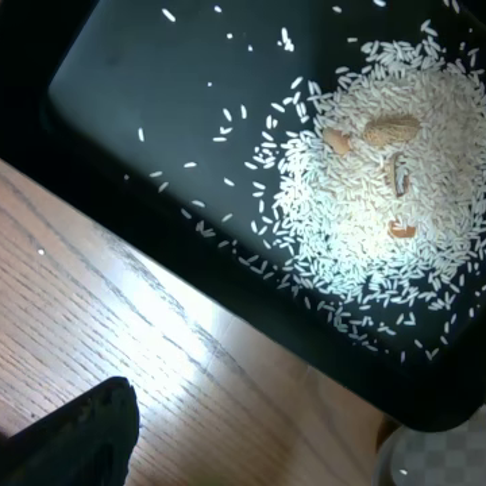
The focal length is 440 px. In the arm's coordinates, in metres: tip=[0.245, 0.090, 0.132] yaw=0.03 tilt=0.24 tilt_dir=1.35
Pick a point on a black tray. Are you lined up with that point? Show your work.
Black tray: at (58, 150)
Where the gripper would land: (292, 248)
Offset right in the image ~ -0.115 m
Offset up in the image ~ 0.051 m
Image right, in the arm's axes = (cos(yaw), sin(yaw)) = (cos(0.03), sin(0.03)) = (1.000, 0.030)
Image up, in the arm's axes = (-sin(yaw), cos(yaw)) = (-0.030, 1.000)
Move = offset right * image right + offset up * image up = -0.115 * (1.000, 0.030) + 0.051 * (-0.030, 1.000) = (-0.117, 0.048) m
Goal = tip + move = (0.245, 0.090) + (-0.117, 0.048) = (0.128, 0.138) m
Distance to move = sqrt((-0.117)**2 + 0.048**2) = 0.126 m
Lined up (within 0.02 m)? 0.126 >= 0.02, so no
